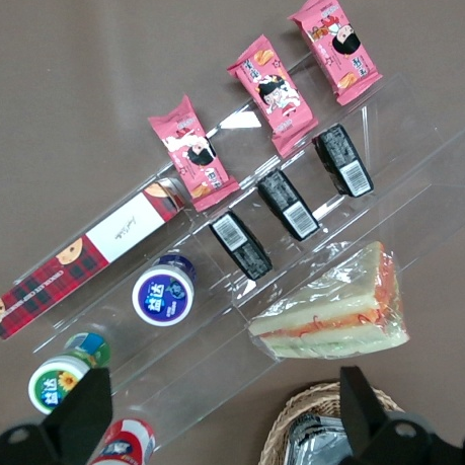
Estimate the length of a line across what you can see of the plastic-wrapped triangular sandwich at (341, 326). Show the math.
Physical size ~ 7.6 cm
Edges: (312, 281), (359, 354)
Apparent size = sqrt((359 - 312)**2 + (354 - 281)**2) = 87 px
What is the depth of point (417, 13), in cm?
50.1
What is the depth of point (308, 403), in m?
0.511
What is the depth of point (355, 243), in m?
0.535
